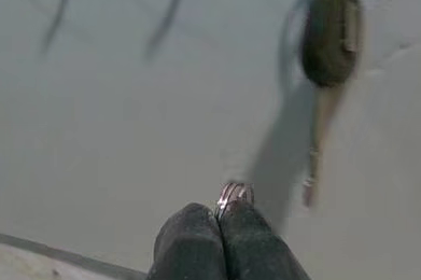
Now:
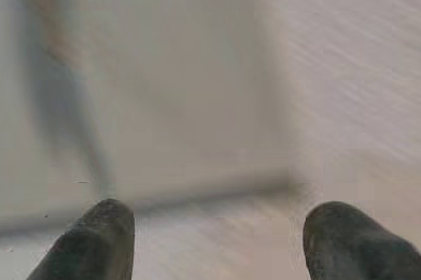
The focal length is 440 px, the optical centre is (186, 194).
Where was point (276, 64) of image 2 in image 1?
out of view
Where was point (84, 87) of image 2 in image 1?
[282, 230]
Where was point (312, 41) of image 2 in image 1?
out of view
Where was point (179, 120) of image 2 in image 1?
out of view
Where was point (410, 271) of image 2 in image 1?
on the gripper
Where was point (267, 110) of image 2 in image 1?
out of view
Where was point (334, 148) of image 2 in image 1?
out of view
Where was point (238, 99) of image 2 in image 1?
out of view
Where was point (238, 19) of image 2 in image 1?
out of view
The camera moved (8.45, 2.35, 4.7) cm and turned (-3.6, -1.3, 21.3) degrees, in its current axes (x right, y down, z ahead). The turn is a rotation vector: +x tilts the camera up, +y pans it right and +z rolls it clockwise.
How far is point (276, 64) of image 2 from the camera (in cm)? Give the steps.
Same point in image 1: out of view, so can't triangulate
Depth ≈ 13.3 cm
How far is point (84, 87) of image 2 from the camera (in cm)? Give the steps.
Same point in image 1: (282, 230)
Lens distortion: small
Without the rotation = (282, 230) rotated by (3.6, 1.3, -21.3) degrees = (294, 164)
Parallax in x = 294 − 84 = 210 px
Pixels from centre = 294 − 186 = 108 px
Depth = (focal length × move right − pixels from centre × move ahead) / parallax = (440 × 8.45 − 108 × 4.7) / 210 = (3718 − 507.6) / 210 = 3210.4 / 210 = 15.3 cm
